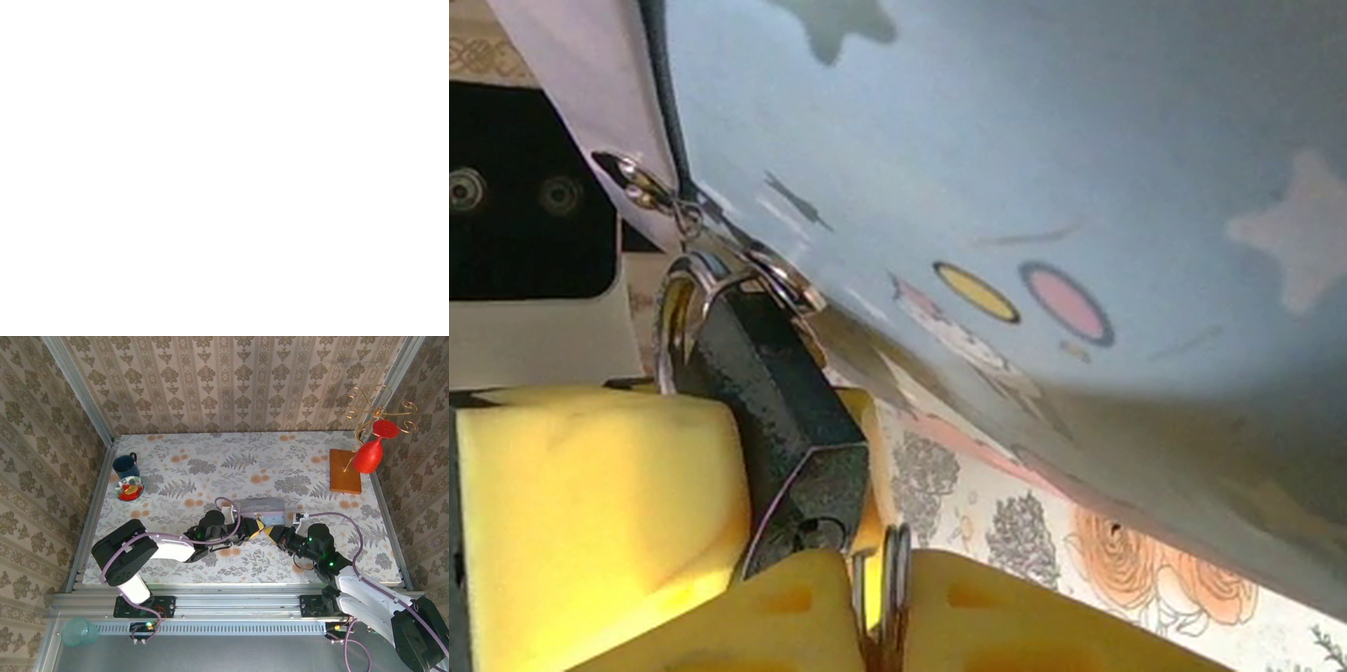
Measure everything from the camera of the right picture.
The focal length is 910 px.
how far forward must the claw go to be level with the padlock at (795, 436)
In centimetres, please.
0.7 centimetres.

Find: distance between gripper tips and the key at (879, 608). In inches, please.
0.6 inches.

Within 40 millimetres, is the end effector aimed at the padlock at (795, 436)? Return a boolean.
True

